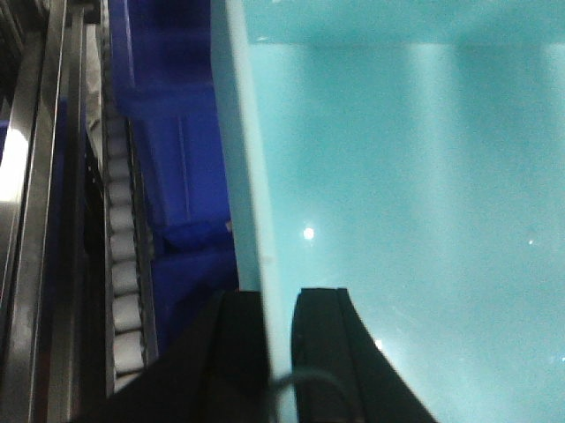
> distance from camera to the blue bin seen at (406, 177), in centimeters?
22 centimetres
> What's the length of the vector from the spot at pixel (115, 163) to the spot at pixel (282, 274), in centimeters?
40 centimetres
